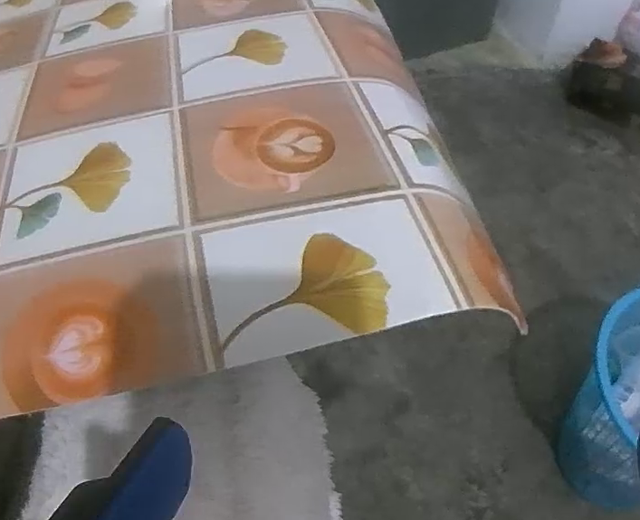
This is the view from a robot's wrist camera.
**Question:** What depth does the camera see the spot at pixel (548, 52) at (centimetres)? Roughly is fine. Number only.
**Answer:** 124

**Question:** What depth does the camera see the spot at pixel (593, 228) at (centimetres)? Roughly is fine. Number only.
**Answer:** 91

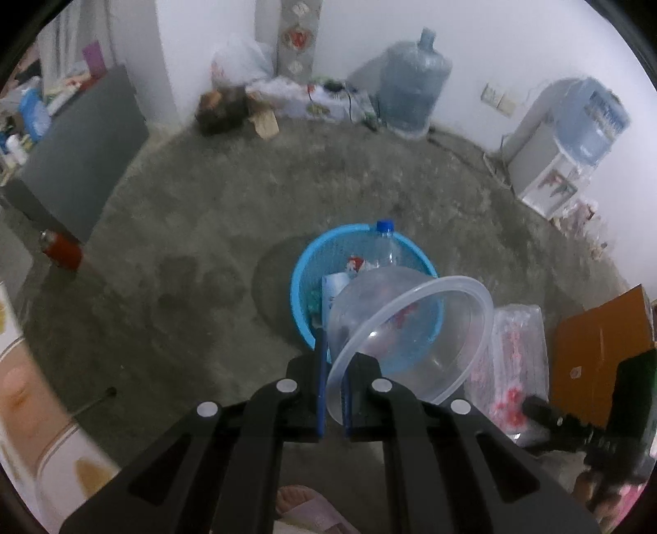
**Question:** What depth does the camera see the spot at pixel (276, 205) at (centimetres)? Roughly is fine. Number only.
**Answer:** 68

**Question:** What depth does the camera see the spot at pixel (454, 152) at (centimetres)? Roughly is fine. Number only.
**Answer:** 92

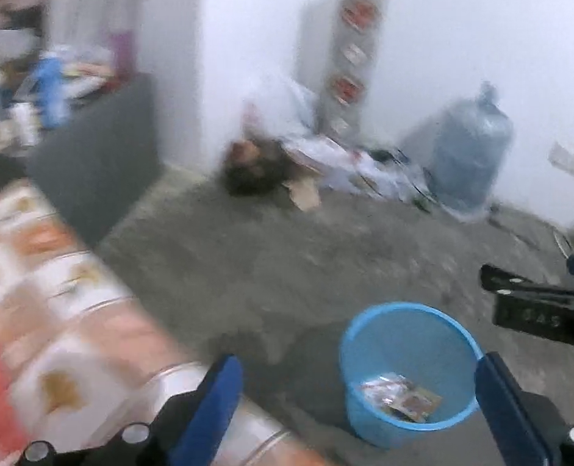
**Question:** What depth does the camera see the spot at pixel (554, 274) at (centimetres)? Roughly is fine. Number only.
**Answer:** 104

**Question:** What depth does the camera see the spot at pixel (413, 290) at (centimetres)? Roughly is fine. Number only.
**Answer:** 97

